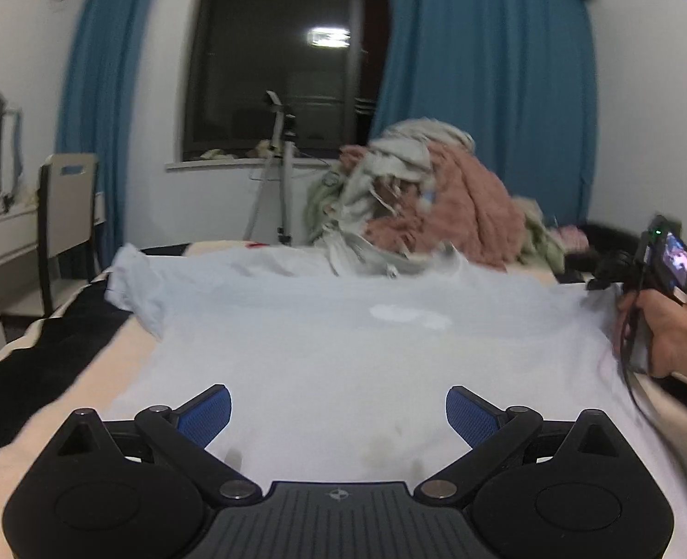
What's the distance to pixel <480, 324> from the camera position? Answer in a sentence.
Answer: Along the camera's viewing axis, pixel <480, 324> is 0.396 m out.
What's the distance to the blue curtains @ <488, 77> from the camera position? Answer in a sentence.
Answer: Along the camera's viewing axis, the blue curtains @ <488, 77> is 1.482 m out.
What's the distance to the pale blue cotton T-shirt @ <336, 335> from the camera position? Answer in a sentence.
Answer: Along the camera's viewing axis, the pale blue cotton T-shirt @ <336, 335> is 0.343 m out.
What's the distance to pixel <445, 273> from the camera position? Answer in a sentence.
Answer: Along the camera's viewing axis, pixel <445, 273> is 0.545 m out.
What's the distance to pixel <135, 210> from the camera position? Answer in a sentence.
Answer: Along the camera's viewing axis, pixel <135, 210> is 1.566 m out.
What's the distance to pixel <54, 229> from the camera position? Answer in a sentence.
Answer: Along the camera's viewing axis, pixel <54, 229> is 0.838 m out.
